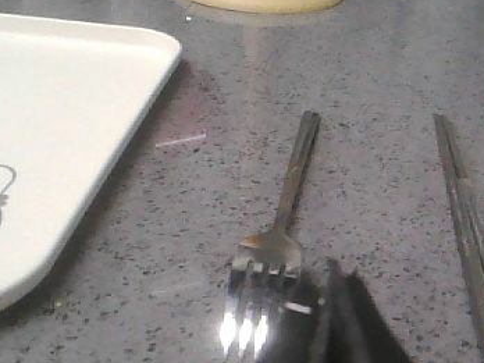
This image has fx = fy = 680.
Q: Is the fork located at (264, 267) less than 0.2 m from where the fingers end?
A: Yes.
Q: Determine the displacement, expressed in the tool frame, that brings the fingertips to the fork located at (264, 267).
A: Left 0.023 m, down 0.053 m, forward 0.111 m.
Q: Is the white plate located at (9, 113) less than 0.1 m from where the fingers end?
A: No.
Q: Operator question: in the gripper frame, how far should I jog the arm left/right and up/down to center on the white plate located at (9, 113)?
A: Left 0.157 m, down 0.033 m.
